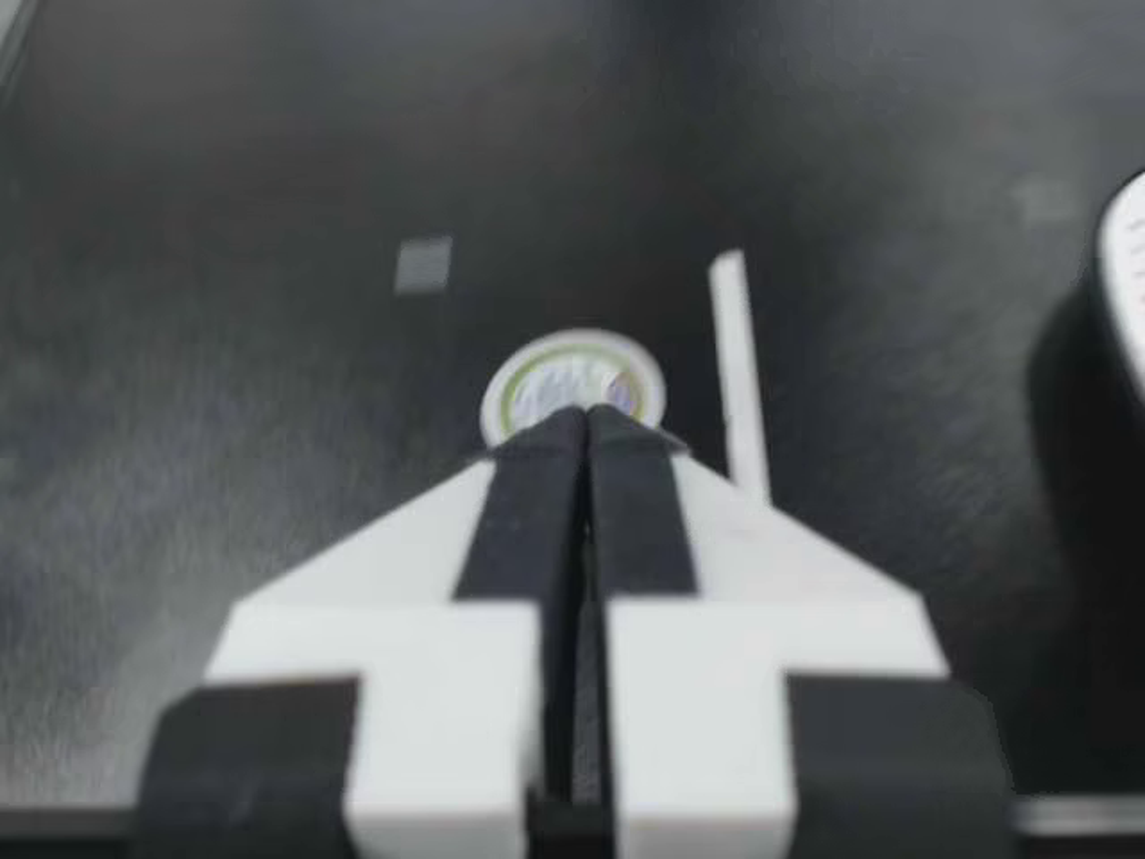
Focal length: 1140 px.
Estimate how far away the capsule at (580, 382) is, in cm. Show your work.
Real size: about 5.6 cm
Endpoints: (485, 393), (661, 373)
Size in pixels = sqrt((661 - 485)^2 + (393 - 373)^2) = 177 px
Distance from the camera = focal length * real size / size in pixels = 1140 * 5.6 / 177 = 36.1 cm
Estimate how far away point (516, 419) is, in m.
0.356
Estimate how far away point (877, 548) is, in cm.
31.7
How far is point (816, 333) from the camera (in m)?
0.365
